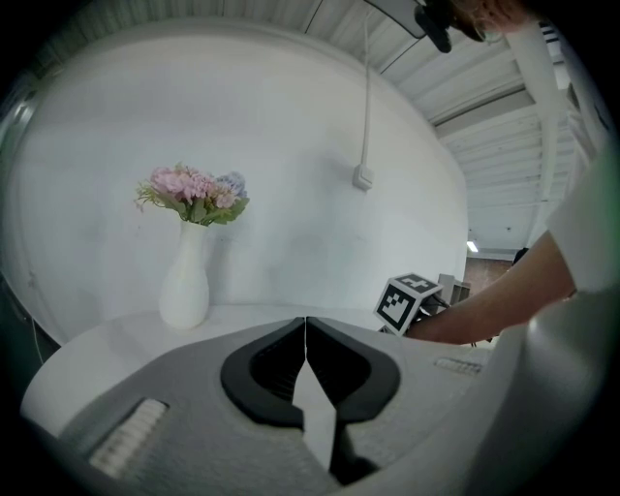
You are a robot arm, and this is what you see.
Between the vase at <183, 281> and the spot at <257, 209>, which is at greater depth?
The spot at <257, 209> is farther.
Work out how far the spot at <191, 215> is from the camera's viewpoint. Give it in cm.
The camera is 21.7 cm from the spot at <191, 215>.
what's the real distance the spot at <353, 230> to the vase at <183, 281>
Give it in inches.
I get 23.1 in.
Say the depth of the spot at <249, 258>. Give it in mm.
The depth is 463 mm.
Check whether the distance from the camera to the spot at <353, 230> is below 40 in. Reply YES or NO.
YES
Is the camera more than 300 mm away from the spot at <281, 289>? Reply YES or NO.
YES
